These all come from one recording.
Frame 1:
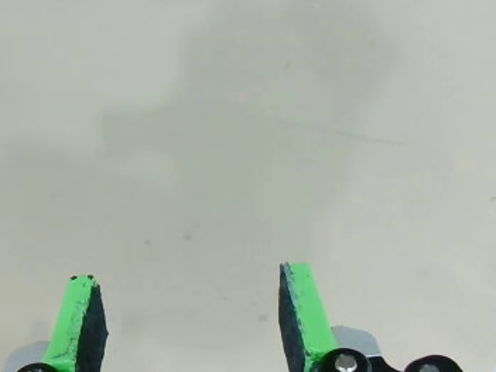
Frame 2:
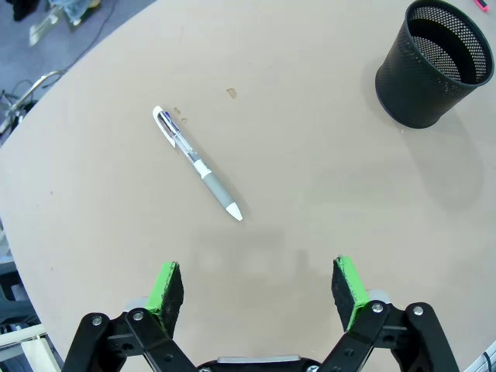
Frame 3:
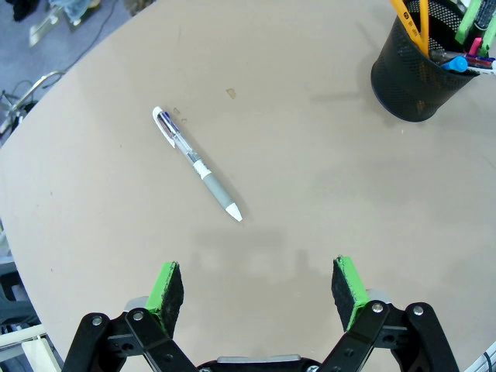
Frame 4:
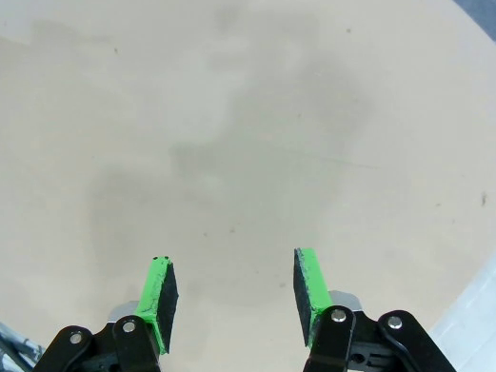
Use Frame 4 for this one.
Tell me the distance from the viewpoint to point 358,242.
It's about 33.5 cm away.
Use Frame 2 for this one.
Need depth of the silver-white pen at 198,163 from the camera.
I'd estimate 25.1 cm.
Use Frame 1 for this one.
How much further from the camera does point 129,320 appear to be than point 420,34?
Depth difference is 4.7 cm.
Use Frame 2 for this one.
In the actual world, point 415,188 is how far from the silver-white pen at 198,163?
About 20.4 cm, straight-line.
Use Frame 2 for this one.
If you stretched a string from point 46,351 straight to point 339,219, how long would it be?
Straight line: 107.9 cm.
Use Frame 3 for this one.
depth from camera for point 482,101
22.5 cm.
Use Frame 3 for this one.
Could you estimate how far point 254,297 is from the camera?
The depth is 23.9 cm.
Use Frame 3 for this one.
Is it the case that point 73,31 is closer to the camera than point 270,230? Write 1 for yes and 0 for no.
0
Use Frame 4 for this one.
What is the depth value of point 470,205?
I'd say 32.9 cm.
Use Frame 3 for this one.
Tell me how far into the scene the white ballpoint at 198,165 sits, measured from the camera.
About 25.1 cm from the camera.
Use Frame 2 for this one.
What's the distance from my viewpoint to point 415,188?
About 22.9 cm.
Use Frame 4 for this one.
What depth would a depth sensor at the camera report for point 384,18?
That's 26.4 cm.
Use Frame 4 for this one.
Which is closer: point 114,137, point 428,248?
The closer one is point 114,137.
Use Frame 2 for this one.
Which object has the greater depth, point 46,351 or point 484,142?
Point 46,351, it's more distant.
